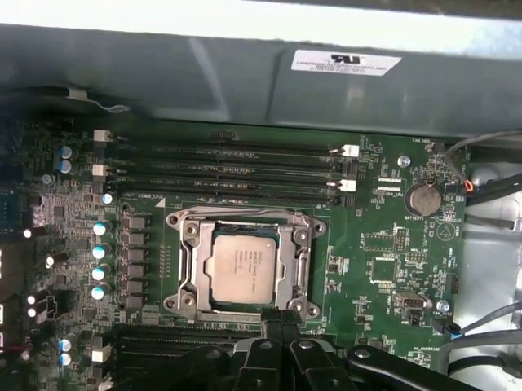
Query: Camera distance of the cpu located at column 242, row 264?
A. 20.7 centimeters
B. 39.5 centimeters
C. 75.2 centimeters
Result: A
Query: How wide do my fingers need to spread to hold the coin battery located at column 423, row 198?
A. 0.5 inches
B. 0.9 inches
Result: B
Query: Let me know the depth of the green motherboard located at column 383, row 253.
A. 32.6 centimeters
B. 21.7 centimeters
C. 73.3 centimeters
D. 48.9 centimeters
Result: B
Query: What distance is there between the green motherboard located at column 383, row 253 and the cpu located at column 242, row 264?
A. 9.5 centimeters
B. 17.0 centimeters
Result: A
